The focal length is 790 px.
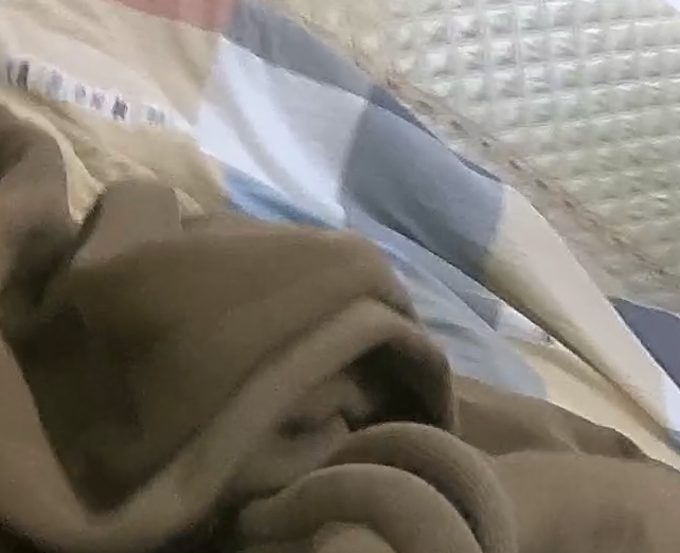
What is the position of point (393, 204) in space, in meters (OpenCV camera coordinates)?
(0.052, -0.071, 0.783)

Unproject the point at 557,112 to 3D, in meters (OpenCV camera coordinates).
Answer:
(0.324, -0.257, 1.162)

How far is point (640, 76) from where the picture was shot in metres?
1.151

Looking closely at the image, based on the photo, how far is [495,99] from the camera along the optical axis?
1150mm

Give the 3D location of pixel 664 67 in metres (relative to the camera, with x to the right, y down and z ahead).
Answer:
(0.498, -0.346, 1.149)

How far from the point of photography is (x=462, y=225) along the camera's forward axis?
77.8 cm

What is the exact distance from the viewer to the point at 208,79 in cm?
76.4

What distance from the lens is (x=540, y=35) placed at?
1121mm

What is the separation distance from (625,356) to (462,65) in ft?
1.739

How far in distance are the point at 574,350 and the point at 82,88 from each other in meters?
0.537

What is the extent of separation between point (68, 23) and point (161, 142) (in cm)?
17.5

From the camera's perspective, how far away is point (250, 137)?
76.6 cm

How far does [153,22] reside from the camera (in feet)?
2.486

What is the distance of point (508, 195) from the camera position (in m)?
0.799

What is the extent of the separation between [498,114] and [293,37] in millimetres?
462

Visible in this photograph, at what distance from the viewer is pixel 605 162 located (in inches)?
47.02
